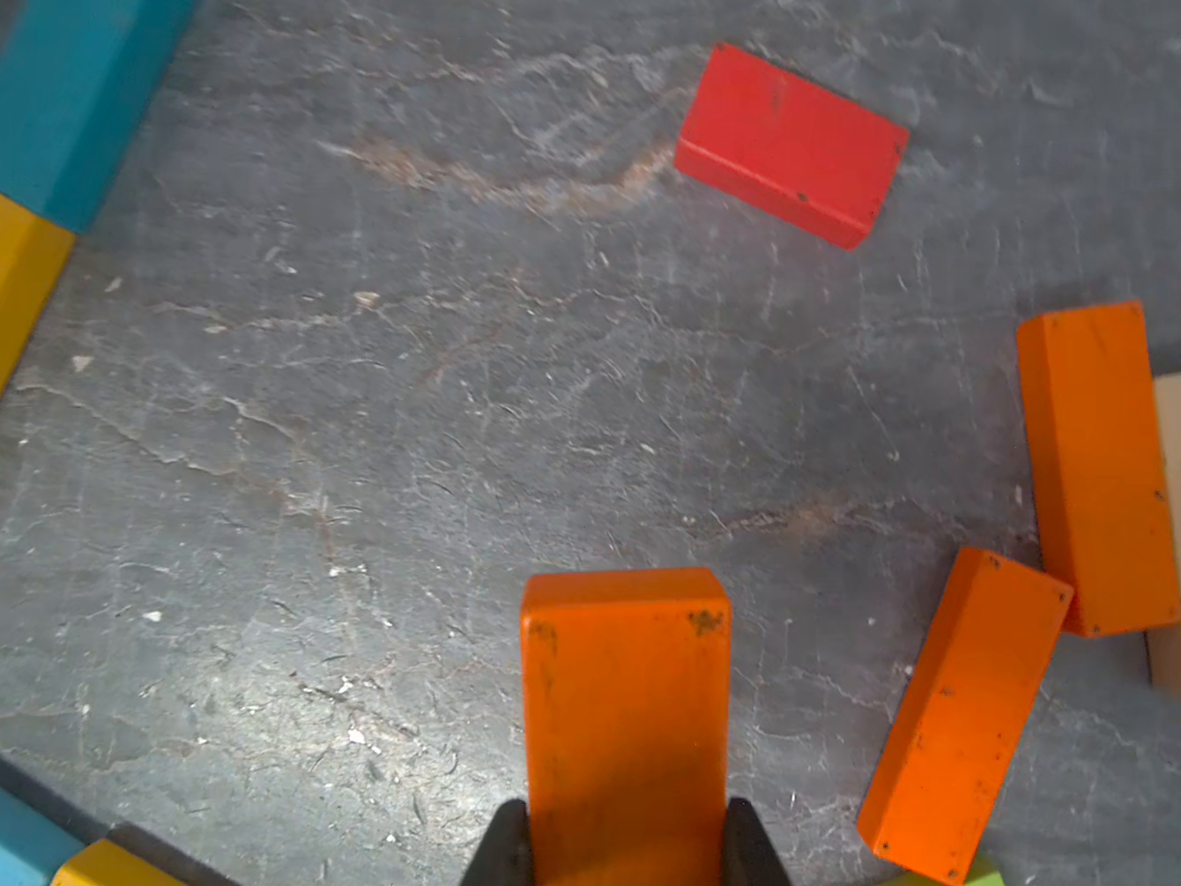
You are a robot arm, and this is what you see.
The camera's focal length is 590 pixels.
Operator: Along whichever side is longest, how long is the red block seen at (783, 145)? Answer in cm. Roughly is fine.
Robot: 6 centimeters
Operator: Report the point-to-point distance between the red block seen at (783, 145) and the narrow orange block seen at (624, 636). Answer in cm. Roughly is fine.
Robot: 15 centimeters
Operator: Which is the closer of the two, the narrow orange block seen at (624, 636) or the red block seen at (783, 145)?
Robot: The narrow orange block
